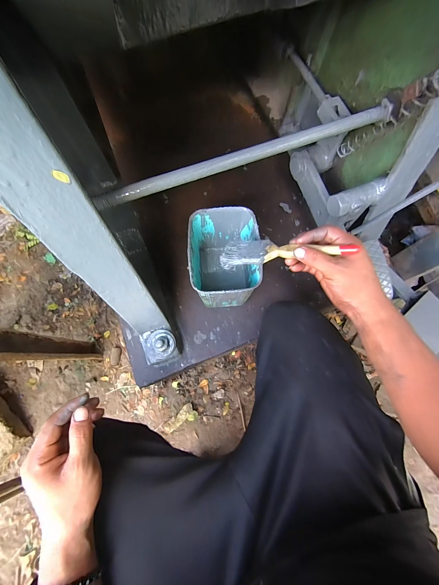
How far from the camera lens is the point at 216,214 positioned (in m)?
0.437

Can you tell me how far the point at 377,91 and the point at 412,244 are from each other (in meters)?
0.382

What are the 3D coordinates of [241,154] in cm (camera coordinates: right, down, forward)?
(3.1, -19.7, 33.6)

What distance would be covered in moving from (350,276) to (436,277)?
0.462m

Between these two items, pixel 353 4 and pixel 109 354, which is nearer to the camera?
pixel 353 4

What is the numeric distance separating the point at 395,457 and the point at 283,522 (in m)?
0.174

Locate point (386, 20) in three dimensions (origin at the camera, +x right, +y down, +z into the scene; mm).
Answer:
(238, -387, 335)

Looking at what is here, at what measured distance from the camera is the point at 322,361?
361mm

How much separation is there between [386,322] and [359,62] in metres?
0.428

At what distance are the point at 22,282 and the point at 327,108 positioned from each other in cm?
94.3

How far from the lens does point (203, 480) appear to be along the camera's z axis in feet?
1.041

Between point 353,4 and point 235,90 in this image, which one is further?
point 235,90

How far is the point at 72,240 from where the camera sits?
253 millimetres

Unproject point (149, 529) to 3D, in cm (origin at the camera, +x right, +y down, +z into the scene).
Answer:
(-8.2, 28.0, 27.8)

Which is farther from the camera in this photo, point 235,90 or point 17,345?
point 235,90

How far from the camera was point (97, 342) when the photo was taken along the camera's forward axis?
0.694 m

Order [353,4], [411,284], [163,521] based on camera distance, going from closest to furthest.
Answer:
[163,521]
[353,4]
[411,284]

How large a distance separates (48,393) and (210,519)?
1.899 feet

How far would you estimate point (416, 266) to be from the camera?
0.593 metres

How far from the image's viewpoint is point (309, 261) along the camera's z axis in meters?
0.304

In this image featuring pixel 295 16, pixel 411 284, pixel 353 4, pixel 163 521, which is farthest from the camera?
pixel 411 284

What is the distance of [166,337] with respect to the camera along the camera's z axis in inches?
17.44

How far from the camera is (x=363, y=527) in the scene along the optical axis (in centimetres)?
27.5
